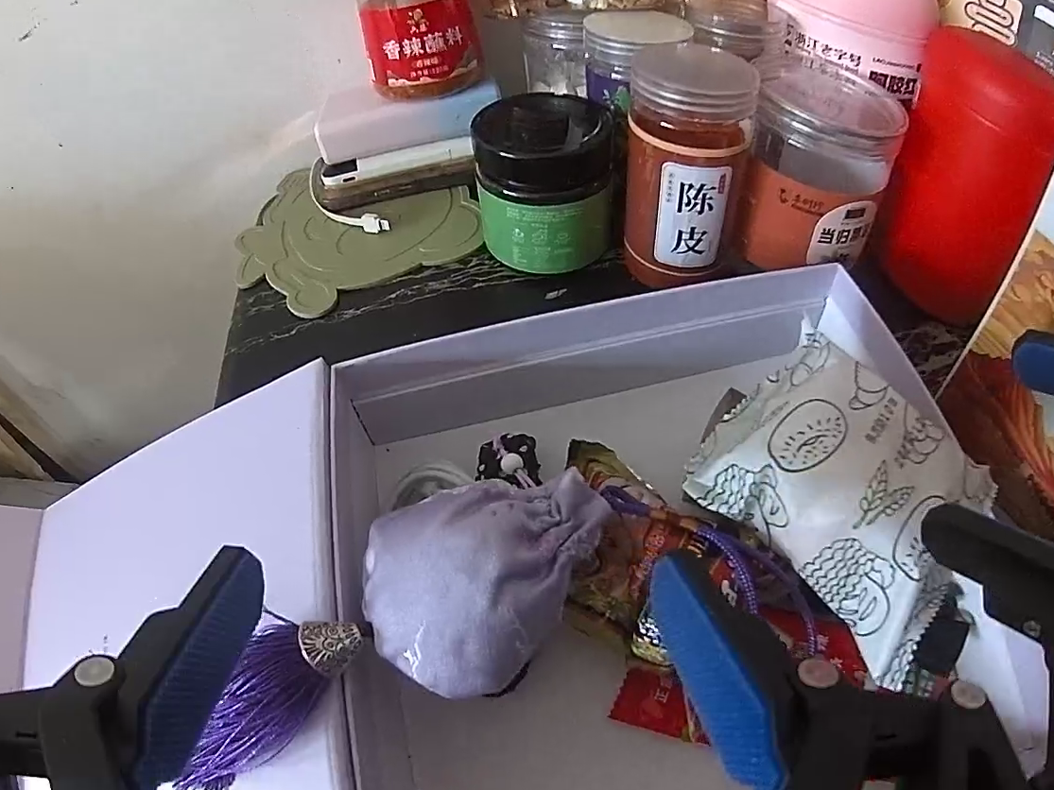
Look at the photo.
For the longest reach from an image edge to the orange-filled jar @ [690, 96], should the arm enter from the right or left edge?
Left

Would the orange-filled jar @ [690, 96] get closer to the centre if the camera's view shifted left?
No

